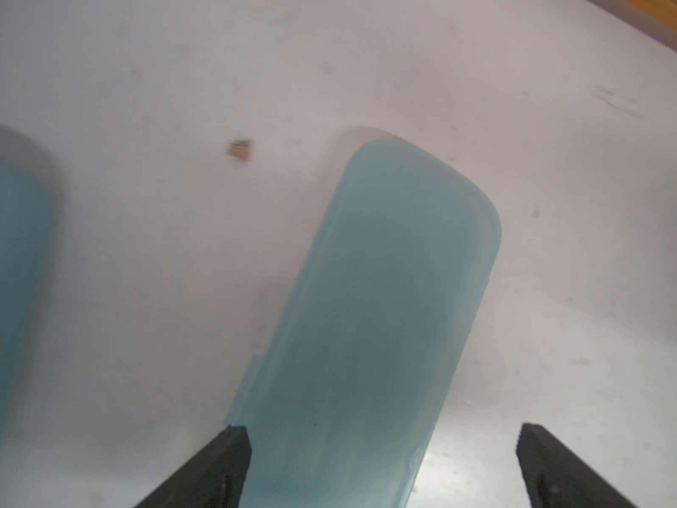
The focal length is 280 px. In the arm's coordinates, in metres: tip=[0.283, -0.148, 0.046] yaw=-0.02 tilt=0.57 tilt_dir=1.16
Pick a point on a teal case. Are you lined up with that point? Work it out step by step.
Teal case: at (341, 396)
Going straight down, the gripper lands at: (354, 399)
Offset right in the picture: about -0.005 m
Offset up in the picture: about 0.002 m
Picture right, in the arm's axes = (cos(yaw), sin(yaw)) = (cos(-0.02), sin(-0.02)) = (1.000, -0.020)
Picture up, in the arm's axes = (-sin(yaw), cos(yaw)) = (0.020, 1.000)
Move = offset right * picture right + offset up * picture up = -0.005 * (1.000, -0.020) + 0.002 * (0.020, 1.000) = (-0.005, 0.002) m
New position = tip + move = (0.283, -0.148) + (-0.005, 0.002) = (0.278, -0.146) m
Length of the move = sqrt((-0.005)^2 + 0.002^2) = 0.005 m
Lined up (within 0.02 m)? 0.005 < 0.02, so yes
